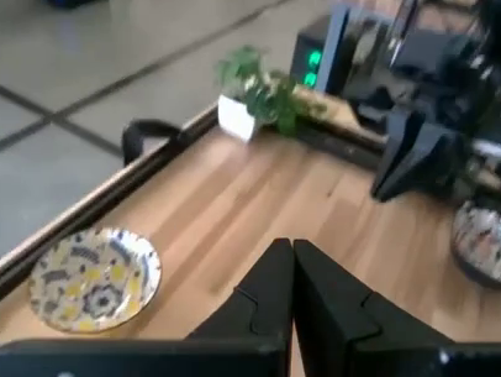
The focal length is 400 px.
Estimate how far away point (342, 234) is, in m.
0.55
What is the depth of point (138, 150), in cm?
61.3
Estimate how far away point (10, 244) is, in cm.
141.3
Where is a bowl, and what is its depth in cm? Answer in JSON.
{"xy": [98, 273], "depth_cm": 42.9}
